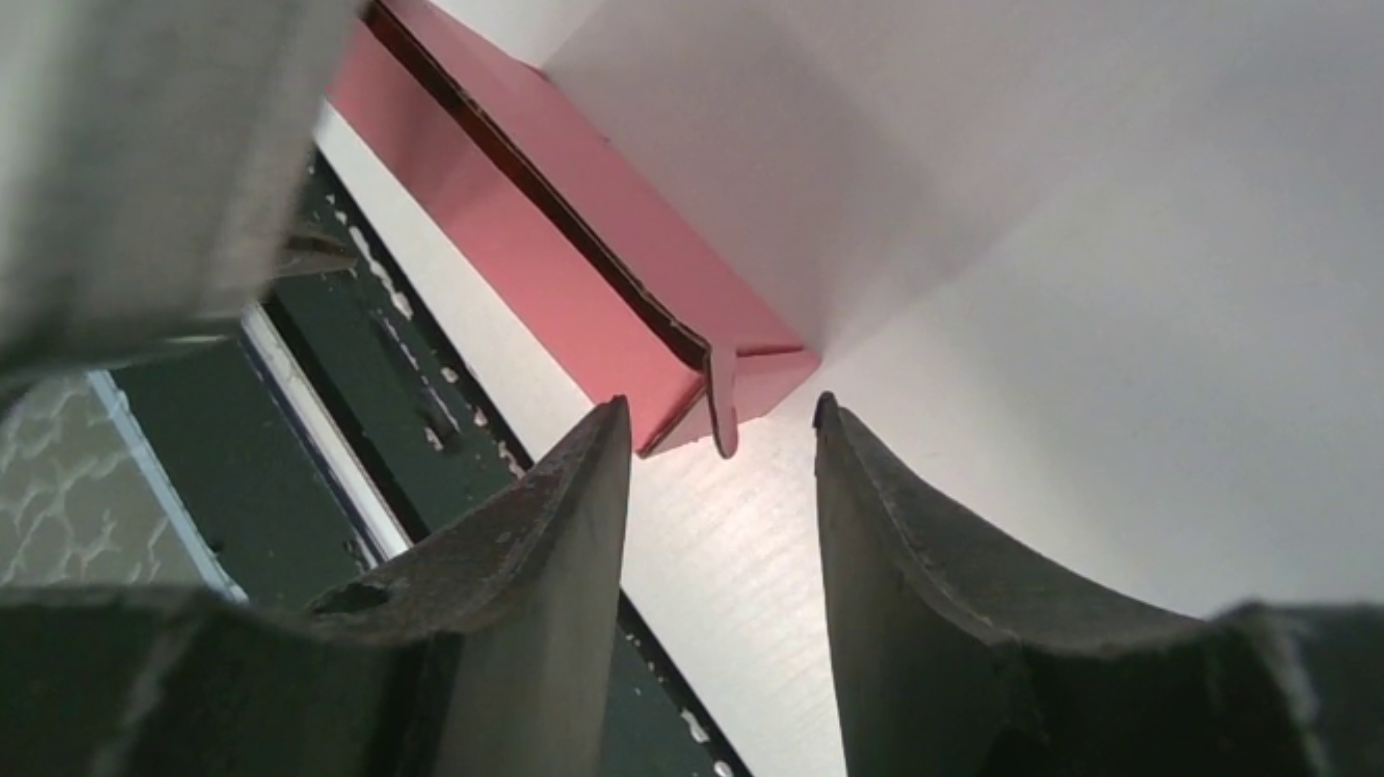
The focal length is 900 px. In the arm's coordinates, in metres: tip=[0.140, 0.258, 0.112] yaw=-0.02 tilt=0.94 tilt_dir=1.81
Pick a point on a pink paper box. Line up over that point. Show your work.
Pink paper box: at (628, 298)
Where the gripper would land: (853, 379)
Offset right in the picture ≈ -0.026 m
Offset up in the picture ≈ 0.020 m
Picture right, in the arm's axes = (cos(yaw), sin(yaw)) = (cos(-0.02), sin(-0.02)) = (1.000, -0.020)
Picture up, in the arm's axes = (-sin(yaw), cos(yaw)) = (0.020, 1.000)
Move = offset right × picture right + offset up × picture up = -0.026 × (1.000, -0.020) + 0.020 × (0.020, 1.000) = (-0.026, 0.021) m
Goal = tip + move = (0.140, 0.258) + (-0.026, 0.021) = (0.114, 0.279) m
Length of the move = √((-0.026)² + 0.021²) = 0.033 m
Lined up before moving (within 0.02 m)? 0.033 ≥ 0.02, so no
